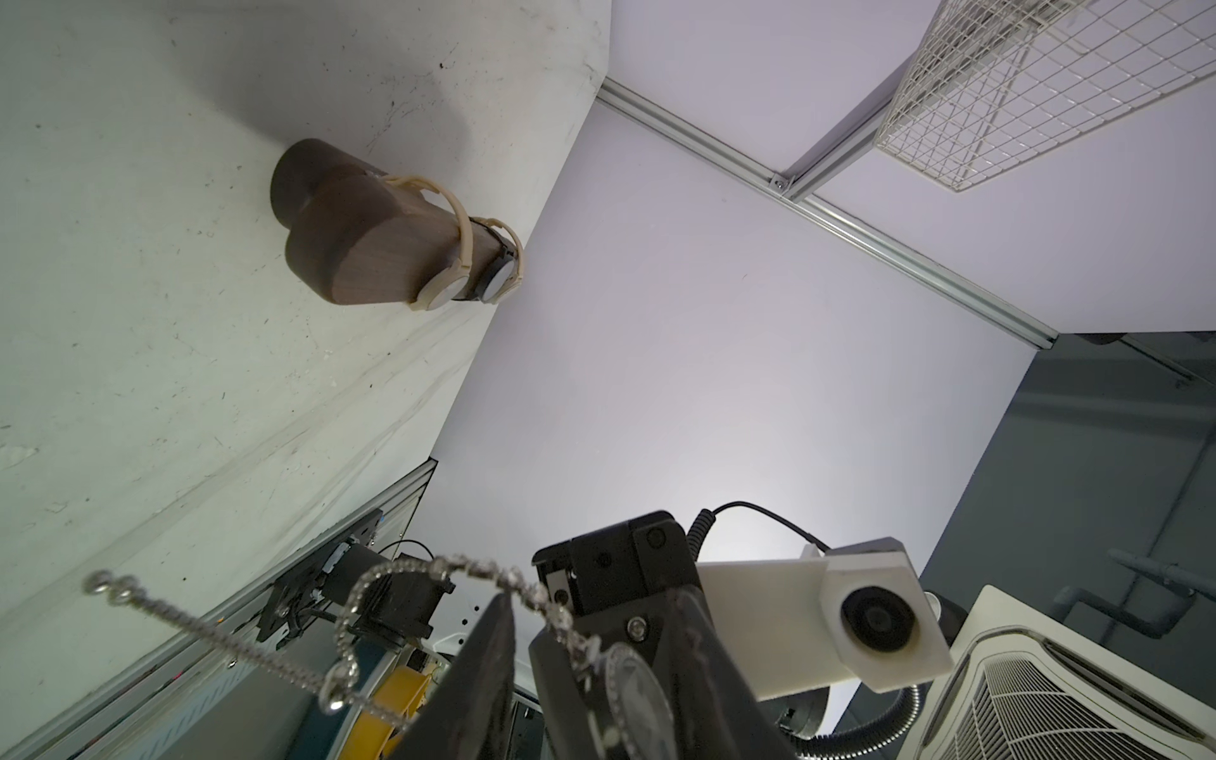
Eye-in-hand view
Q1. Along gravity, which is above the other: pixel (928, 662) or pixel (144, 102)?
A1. Pixel (928, 662).

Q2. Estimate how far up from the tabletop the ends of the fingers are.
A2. 205 millimeters.

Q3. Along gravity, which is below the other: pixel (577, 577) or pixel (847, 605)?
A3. Pixel (577, 577).

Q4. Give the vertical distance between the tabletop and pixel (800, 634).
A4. 293 millimeters.

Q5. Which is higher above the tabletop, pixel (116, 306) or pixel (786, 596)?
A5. Pixel (786, 596).

